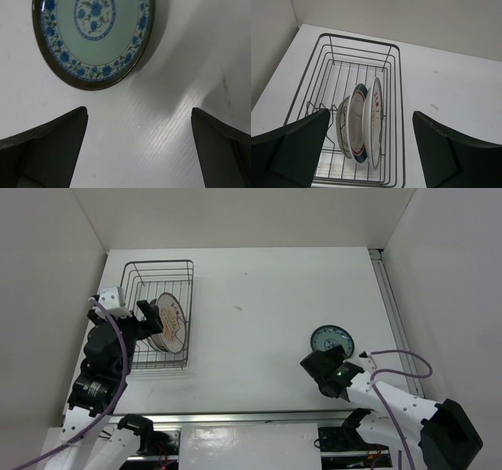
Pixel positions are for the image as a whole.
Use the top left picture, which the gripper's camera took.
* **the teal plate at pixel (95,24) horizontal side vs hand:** Left
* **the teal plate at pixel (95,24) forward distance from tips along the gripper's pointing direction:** 0.091 m
